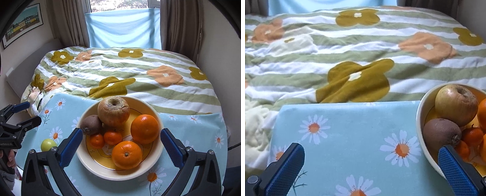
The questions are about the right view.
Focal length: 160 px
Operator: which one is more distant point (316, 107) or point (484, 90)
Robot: Point (484, 90).
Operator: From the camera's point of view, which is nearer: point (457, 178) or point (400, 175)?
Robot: Point (457, 178).
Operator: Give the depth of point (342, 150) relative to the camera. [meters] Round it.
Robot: 0.24 meters.
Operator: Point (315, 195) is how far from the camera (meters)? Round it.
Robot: 0.19 meters.
